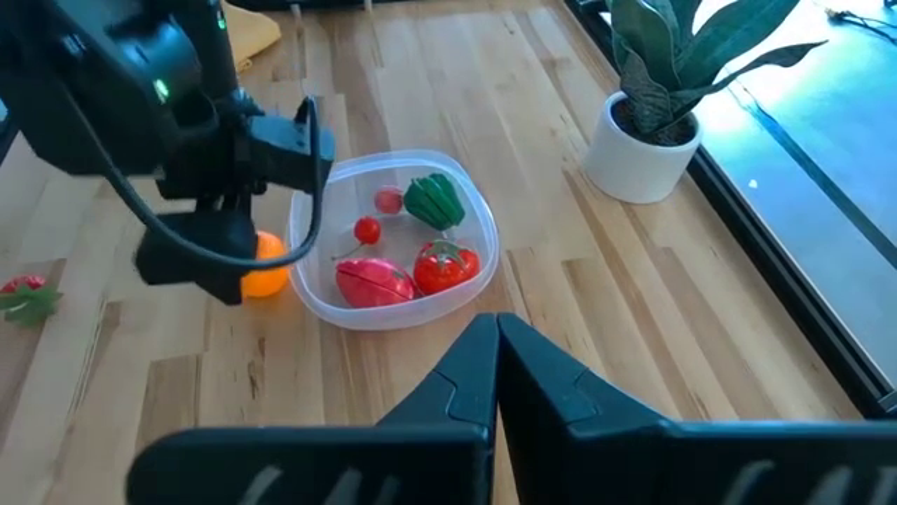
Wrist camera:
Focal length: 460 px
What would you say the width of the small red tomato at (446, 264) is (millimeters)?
55 mm or so.

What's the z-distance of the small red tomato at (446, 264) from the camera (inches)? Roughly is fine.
15 in from the camera.

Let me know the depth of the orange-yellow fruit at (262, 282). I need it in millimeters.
The camera is 380 mm from the orange-yellow fruit at (262, 282).

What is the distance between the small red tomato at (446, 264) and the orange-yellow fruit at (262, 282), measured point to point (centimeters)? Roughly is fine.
I get 16 cm.

